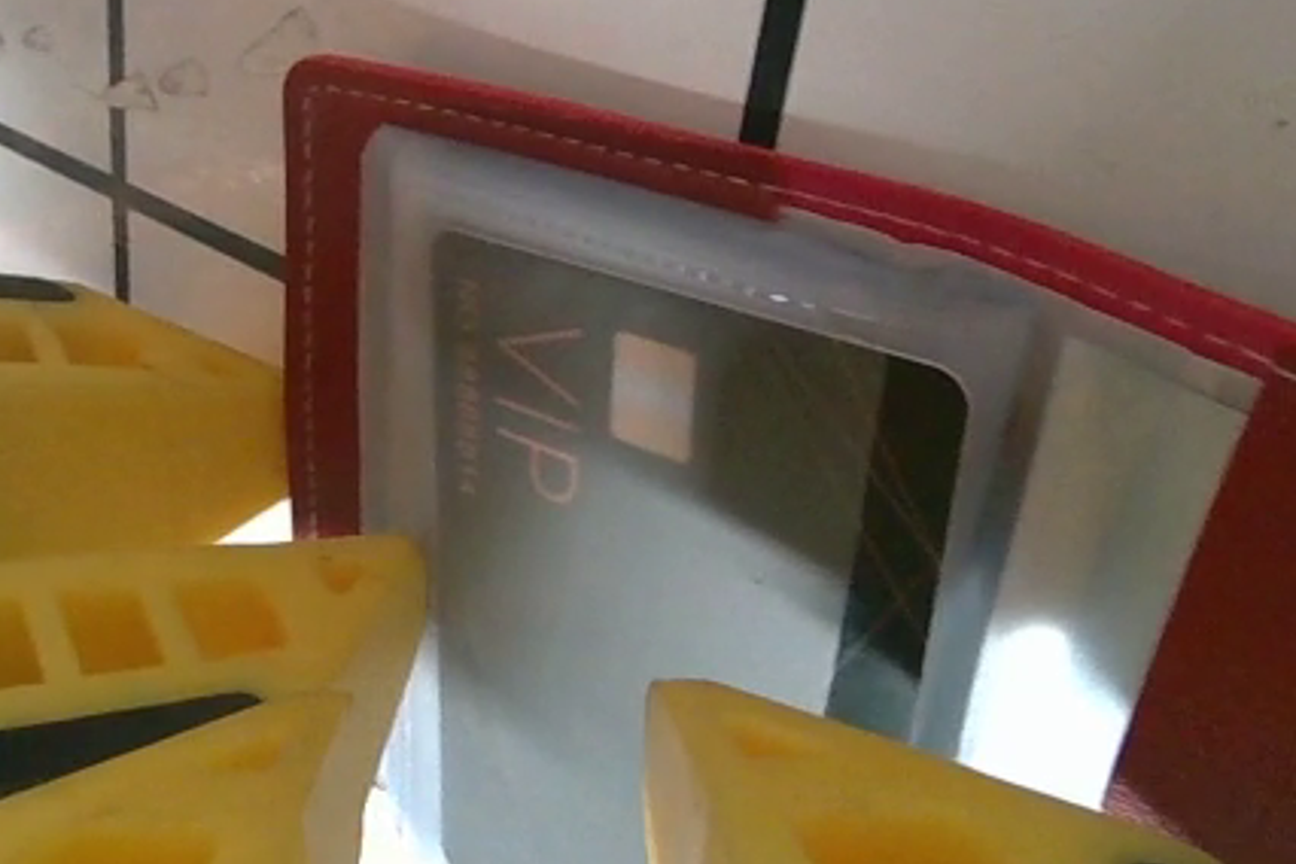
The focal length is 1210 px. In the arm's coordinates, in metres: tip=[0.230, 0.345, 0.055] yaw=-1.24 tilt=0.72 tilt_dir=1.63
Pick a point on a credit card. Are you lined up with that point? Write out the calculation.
Credit card: pixel (719, 506)
Going straight down, the gripper lands at: (696, 597)
Gap right in the image ≈ 0.003 m
Gap up in the image ≈ 0.011 m
Image right, in the arm's axes = (cos(yaw), sin(yaw)) = (cos(-1.24), sin(-1.24)) = (0.325, -0.946)
Image up, in the arm's axes = (-sin(yaw), cos(yaw)) = (0.946, 0.325)
Move = gap right * image right + gap up * image up = 0.003 * (0.325, -0.946) + 0.011 * (0.946, 0.325) = (0.011, 0.001) m
Target = tip + move = (0.230, 0.345) + (0.011, 0.001) = (0.241, 0.346) m
Length of the move = sqrt(0.011^2 + 0.001^2) = 0.011 m
Lined up (within 0.02 m)? 0.011 < 0.02, so yes
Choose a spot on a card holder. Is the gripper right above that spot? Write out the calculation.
Card holder: pixel (330, 263)
Going straight down, the gripper lands at: (696, 597)
Gap right in the image ≈ -0.051 m
Gap up in the image ≈ 0.025 m
Image right, in the arm's axes = (cos(yaw), sin(yaw)) = (cos(-1.24), sin(-1.24)) = (0.325, -0.946)
Image up, in the arm's axes = (-sin(yaw), cos(yaw)) = (0.946, 0.325)
Move = gap right * image right + gap up * image up = -0.051 * (0.325, -0.946) + 0.025 * (0.946, 0.325) = (0.007, 0.056) m
Target = tip + move = (0.230, 0.345) + (0.007, 0.056) = (0.237, 0.401) m
Length of the move = sqrt(0.007^2 + 0.056^2) = 0.056 m
Lined up (within 0.02 m)? 0.056 >= 0.02, so no
